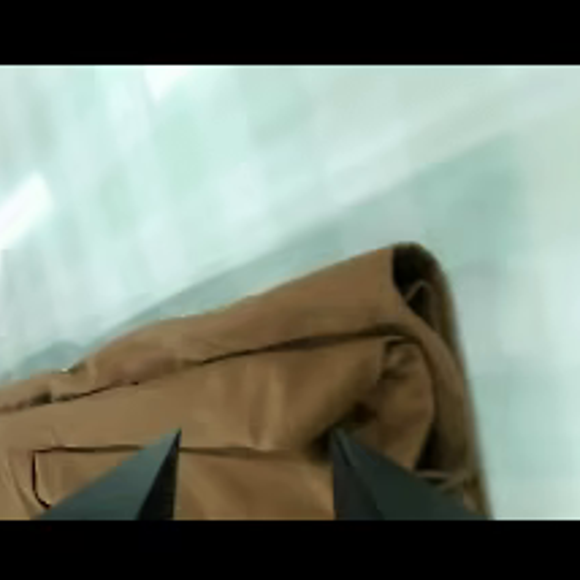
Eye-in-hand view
The estimated distance from the surface at (x=567, y=223) to the surface at (x=405, y=475) is 100 mm.
From the lens, the surface at (x=153, y=497) is about 150 mm away.
Seen from the camera, of the surface at (x=307, y=163) and the surface at (x=405, y=475) the further one is the surface at (x=307, y=163).
